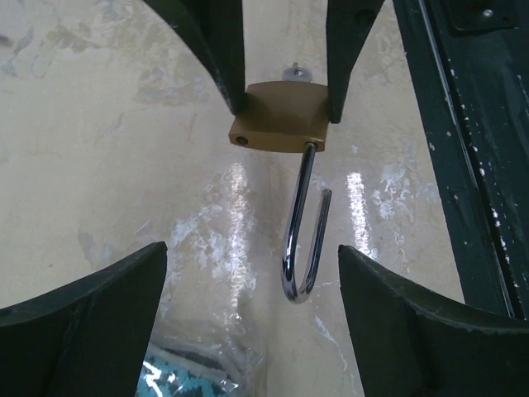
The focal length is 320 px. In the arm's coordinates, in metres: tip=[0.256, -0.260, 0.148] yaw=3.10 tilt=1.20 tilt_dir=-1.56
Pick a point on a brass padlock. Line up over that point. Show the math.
Brass padlock: at (283, 117)
Going straight down, the gripper lands at: (276, 285)
Error right in the image: about 0.016 m
Error up in the image: about 0.082 m
Image right, in the arm's axes = (cos(yaw), sin(yaw)) = (cos(3.10), sin(3.10)) = (-0.999, 0.042)
Image up, in the arm's axes = (-sin(yaw), cos(yaw)) = (-0.042, -0.999)
Move = error right * image right + error up * image up = 0.016 * (-0.999, 0.042) + 0.082 * (-0.042, -0.999) = (-0.019, -0.081) m
Target = tip + move = (0.256, -0.260) + (-0.019, -0.081) = (0.237, -0.341) m
Length of the move = sqrt((-0.019)^2 + (-0.081)^2) = 0.083 m
Lined up before moving (within 0.02 m)? 0.083 >= 0.02, so no
